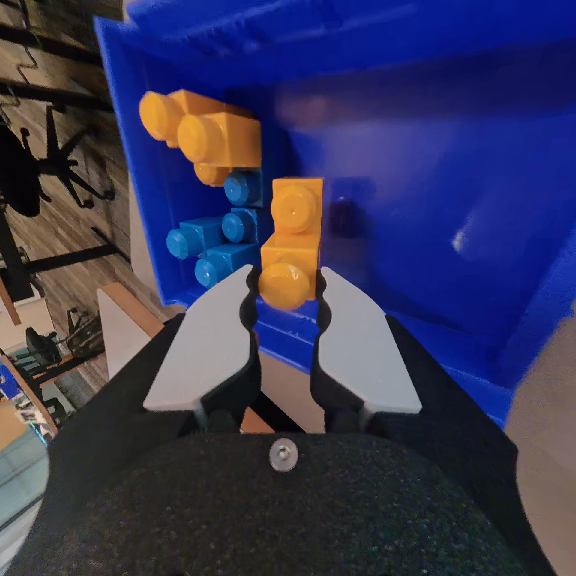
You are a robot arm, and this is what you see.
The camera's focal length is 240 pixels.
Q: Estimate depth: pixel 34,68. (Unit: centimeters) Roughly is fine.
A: 164 cm
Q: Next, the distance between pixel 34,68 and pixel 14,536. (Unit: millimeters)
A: 6322 mm
